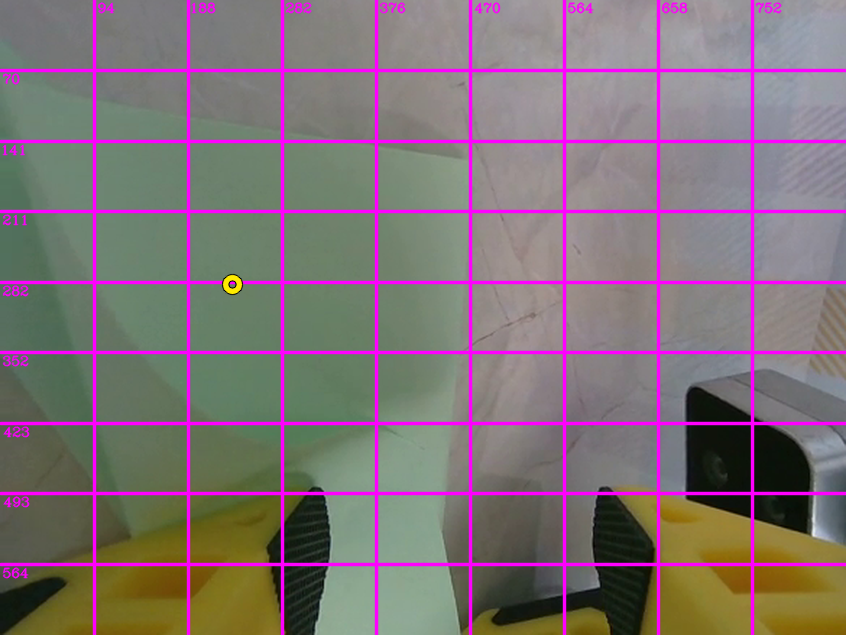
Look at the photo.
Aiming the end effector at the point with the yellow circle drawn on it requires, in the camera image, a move up.
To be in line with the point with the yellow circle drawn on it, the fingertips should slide 1.2 inches left.
